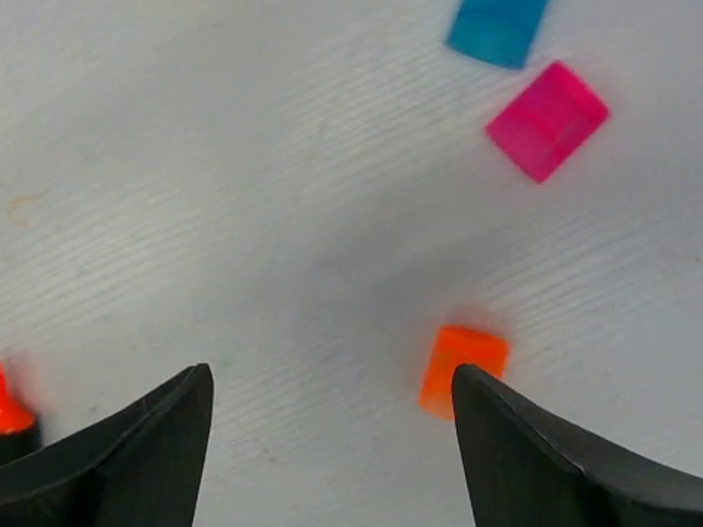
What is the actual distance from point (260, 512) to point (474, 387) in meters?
0.148

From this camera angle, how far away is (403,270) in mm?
212

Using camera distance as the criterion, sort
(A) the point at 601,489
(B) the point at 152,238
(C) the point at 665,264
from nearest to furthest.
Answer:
(A) the point at 601,489 < (C) the point at 665,264 < (B) the point at 152,238

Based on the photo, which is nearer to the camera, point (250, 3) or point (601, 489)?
point (601, 489)

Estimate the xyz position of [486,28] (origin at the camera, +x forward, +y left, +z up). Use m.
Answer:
(0.190, -0.043, 0.075)

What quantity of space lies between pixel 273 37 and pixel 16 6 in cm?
9.8

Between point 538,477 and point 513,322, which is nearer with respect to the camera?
point 538,477

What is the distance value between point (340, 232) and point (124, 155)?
0.086m

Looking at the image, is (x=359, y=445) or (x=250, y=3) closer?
(x=250, y=3)

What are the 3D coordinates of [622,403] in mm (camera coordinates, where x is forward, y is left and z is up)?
(211, -99, -51)

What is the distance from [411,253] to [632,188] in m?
0.078

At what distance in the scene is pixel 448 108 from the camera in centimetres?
20.1

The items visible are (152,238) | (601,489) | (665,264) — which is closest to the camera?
(601,489)

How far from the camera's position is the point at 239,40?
0.673ft

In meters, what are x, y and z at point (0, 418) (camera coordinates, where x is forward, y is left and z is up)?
(0.229, 0.143, -0.063)

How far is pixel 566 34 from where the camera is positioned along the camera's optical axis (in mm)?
193

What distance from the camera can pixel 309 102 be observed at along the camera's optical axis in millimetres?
206

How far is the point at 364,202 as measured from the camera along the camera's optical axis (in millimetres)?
210

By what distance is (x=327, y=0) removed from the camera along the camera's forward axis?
7.86 inches

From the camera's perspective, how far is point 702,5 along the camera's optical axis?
0.187 meters

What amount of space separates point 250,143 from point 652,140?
5.40 inches

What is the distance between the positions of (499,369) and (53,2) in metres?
0.208

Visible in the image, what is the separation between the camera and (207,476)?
236 mm
